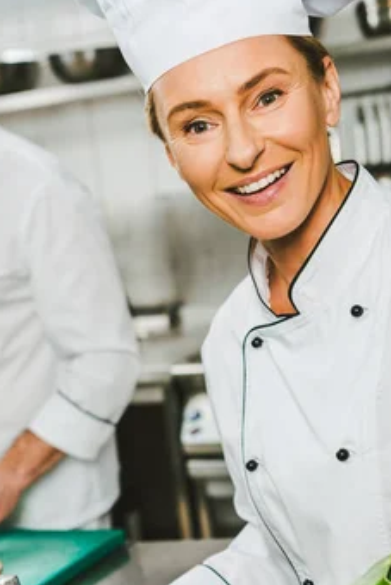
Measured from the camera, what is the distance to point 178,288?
4.39 m

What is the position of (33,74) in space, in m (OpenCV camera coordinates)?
(-0.61, -0.81, 4.15)

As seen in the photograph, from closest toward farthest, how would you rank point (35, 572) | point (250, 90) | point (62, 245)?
point (250, 90)
point (35, 572)
point (62, 245)

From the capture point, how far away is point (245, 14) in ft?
4.20

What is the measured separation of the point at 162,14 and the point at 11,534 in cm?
123

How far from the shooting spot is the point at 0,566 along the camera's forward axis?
1.85 metres

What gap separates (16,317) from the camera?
2.54 meters

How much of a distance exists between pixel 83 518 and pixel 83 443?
230 mm

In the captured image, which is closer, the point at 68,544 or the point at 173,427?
the point at 68,544

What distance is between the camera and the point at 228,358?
152 cm

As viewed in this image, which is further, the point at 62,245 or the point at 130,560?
the point at 62,245

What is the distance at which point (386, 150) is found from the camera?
3.94 metres

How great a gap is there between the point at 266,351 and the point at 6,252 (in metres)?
1.20

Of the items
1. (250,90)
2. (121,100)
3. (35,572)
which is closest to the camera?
(250,90)

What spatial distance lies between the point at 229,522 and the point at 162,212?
130cm

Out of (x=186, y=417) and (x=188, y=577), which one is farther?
(x=186, y=417)

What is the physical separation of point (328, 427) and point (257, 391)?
0.14 metres

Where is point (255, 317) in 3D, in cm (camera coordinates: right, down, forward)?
(8, 3, 149)

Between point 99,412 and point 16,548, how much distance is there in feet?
1.38

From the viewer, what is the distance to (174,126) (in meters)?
1.30

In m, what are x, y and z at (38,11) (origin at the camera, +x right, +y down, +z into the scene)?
(-0.63, -1.13, 4.47)

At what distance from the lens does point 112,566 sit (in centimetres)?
194

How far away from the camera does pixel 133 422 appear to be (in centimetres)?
383
